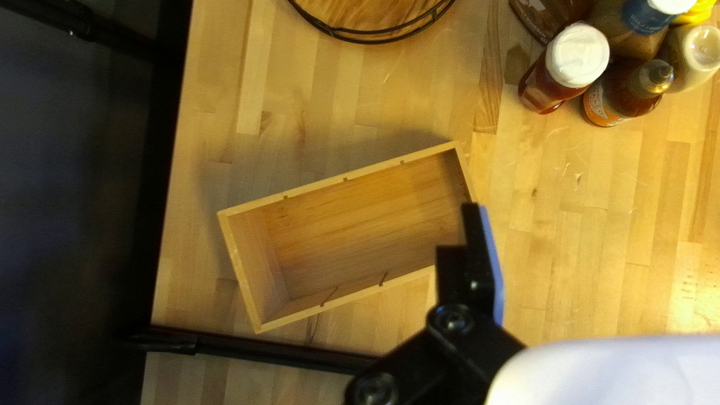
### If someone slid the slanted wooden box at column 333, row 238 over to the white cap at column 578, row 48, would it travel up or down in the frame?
Up.

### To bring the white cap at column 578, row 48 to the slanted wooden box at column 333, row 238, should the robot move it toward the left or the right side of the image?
Left.

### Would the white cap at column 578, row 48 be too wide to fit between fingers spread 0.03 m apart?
Yes.

